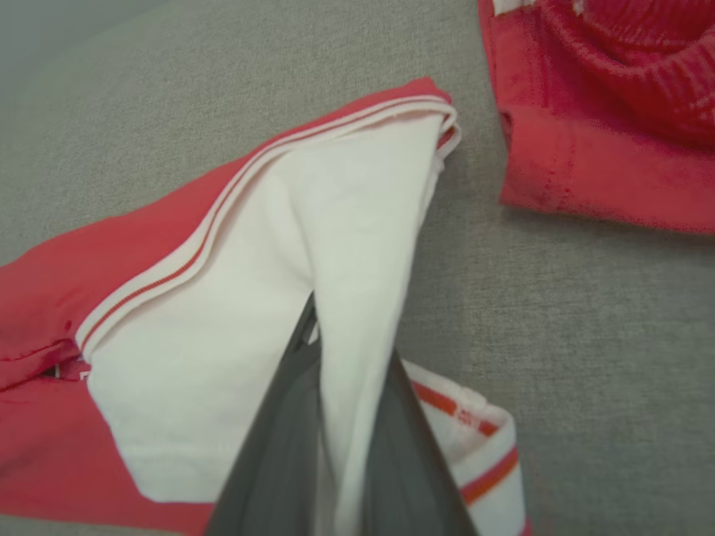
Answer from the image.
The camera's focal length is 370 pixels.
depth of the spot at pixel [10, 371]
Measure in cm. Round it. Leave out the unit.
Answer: 16
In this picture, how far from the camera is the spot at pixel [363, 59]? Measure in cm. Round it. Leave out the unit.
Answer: 17
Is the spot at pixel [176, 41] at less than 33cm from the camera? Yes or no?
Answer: yes
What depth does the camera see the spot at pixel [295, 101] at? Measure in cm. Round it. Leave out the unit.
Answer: 18
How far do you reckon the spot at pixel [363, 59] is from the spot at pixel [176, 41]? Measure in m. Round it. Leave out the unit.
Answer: 0.15
